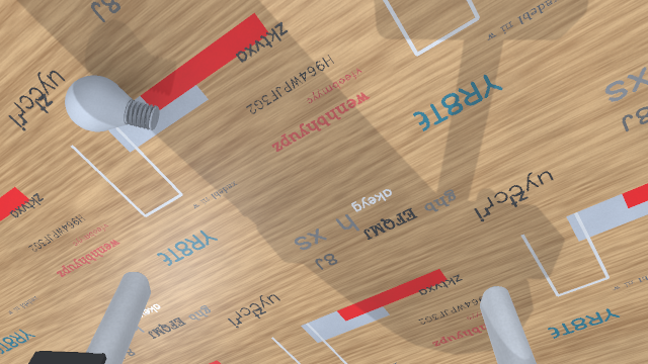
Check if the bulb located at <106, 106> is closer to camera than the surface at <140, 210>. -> Yes
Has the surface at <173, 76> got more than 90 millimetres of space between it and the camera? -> Yes
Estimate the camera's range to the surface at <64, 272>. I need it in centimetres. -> About 30.3 centimetres
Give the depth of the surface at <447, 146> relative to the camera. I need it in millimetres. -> About 236 millimetres
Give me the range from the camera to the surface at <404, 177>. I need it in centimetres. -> About 24.7 centimetres
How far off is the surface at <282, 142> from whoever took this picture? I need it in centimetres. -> About 24.1 centimetres
